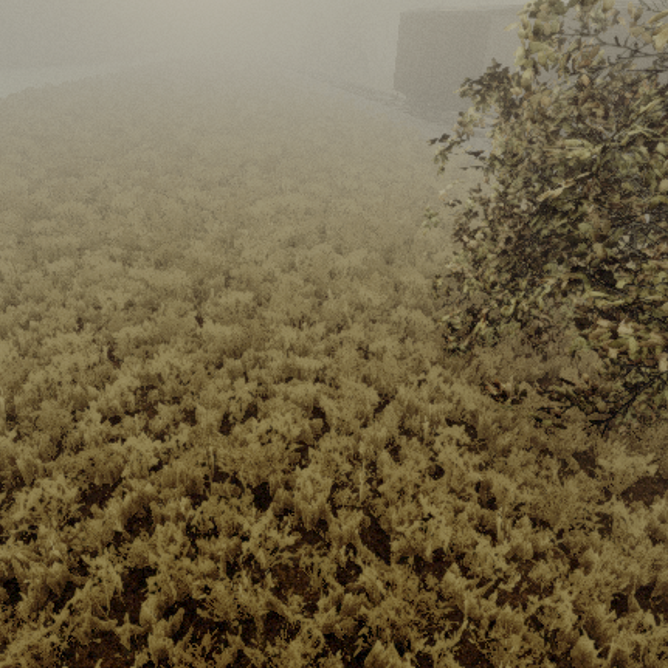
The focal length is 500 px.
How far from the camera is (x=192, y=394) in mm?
7347

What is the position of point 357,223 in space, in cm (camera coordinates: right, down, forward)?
(56, -277, 1220)

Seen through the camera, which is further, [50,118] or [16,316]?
[50,118]

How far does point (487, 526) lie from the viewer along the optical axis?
5674mm

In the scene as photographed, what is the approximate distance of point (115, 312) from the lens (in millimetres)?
8554

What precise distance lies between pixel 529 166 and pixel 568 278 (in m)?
1.91

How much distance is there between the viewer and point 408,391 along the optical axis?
7.28m

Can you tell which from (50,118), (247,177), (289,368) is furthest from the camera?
(50,118)

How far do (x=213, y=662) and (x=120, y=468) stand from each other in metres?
2.59

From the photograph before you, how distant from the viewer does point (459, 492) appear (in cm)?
605

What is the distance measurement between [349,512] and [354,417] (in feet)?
4.72

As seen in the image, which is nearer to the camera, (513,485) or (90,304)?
(513,485)

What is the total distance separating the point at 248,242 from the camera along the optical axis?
36.6ft

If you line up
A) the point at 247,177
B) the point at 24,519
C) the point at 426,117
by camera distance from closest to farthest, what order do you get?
the point at 24,519 < the point at 247,177 < the point at 426,117

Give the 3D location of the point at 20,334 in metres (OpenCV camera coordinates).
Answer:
(-5.11, -0.02, 7.92)

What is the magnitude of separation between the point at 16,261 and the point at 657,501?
11.2 metres

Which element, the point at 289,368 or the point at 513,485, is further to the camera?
the point at 289,368

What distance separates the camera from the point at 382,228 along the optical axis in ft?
38.8

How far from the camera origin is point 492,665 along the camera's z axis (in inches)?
180

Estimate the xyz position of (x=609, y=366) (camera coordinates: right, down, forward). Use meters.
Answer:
(2.66, 0.30, 4.93)

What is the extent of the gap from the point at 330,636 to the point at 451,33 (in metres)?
22.9

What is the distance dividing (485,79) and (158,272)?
6.65 meters

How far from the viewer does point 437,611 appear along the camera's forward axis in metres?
4.59
